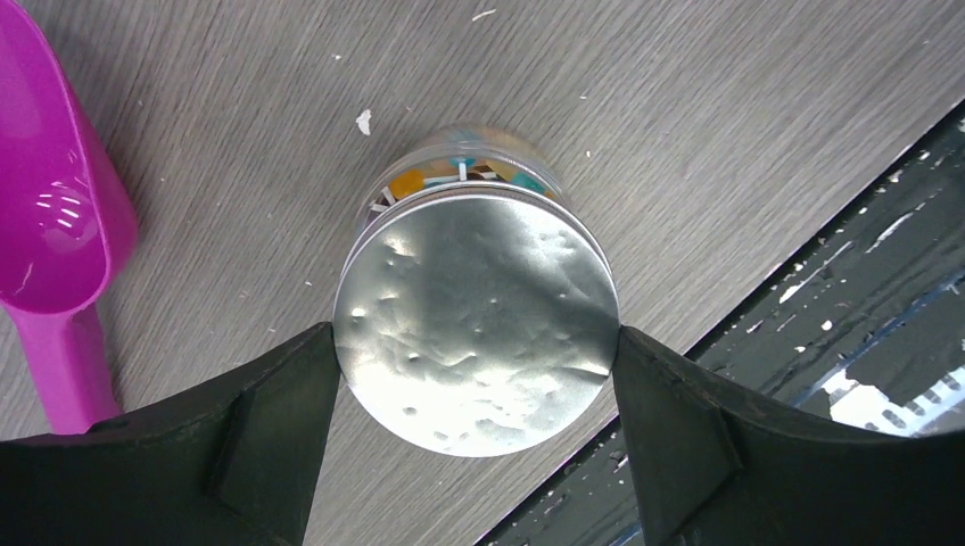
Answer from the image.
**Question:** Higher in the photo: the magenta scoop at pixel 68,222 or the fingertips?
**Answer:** the magenta scoop at pixel 68,222

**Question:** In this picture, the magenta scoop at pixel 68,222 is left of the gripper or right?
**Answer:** left

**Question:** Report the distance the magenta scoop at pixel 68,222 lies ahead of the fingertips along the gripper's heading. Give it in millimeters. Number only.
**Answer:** 71

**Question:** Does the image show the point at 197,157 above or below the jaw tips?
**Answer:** above

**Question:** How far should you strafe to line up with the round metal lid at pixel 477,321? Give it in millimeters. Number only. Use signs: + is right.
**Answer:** 1

